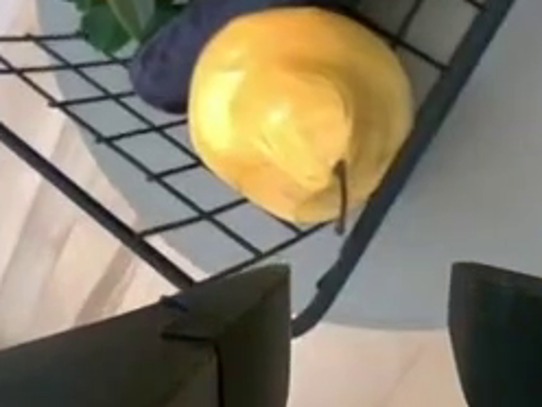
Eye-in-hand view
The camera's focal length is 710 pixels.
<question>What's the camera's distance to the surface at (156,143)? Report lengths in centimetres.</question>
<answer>approximately 36.9 cm</answer>
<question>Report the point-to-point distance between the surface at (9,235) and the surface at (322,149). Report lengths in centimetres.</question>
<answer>approximately 27.3 cm</answer>
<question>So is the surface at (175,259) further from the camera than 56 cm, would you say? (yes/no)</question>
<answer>no</answer>
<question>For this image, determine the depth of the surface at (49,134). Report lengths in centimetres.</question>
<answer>approximately 40.0 cm</answer>
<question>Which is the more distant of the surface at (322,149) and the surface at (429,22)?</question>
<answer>the surface at (429,22)</answer>
